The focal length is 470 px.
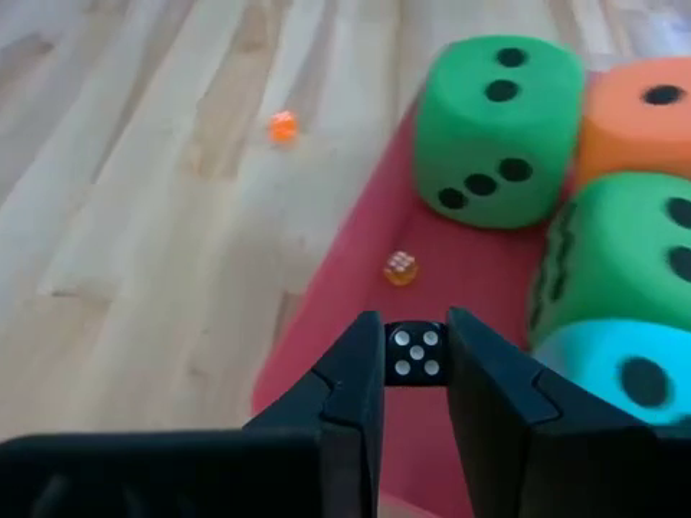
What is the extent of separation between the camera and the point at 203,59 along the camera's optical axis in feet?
1.252

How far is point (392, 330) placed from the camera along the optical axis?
9.9 cm

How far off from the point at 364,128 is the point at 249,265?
135 mm

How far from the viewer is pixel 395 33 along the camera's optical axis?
0.405 metres

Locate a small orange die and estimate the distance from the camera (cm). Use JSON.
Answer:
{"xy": [402, 266], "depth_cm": 24.9}

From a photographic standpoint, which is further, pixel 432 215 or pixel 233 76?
pixel 233 76

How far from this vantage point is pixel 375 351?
82mm

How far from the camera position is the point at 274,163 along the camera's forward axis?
1.028 ft

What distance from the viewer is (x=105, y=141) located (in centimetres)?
32.7

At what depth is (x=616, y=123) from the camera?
208 mm

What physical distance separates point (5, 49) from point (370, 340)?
0.447 metres

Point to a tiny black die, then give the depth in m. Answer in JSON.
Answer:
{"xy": [415, 357], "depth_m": 0.097}

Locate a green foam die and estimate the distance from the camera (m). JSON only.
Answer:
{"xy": [497, 130], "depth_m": 0.212}

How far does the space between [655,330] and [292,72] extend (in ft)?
1.034

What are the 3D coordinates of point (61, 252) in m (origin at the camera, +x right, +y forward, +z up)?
(-0.159, 0.274, 0.004)

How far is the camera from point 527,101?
216mm

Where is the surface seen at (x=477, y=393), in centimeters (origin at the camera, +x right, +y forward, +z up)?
(2.2, 7.7, -2.2)

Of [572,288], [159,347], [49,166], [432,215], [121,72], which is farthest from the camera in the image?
[121,72]

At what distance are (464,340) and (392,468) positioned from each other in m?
0.140

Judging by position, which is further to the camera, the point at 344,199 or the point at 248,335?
the point at 344,199
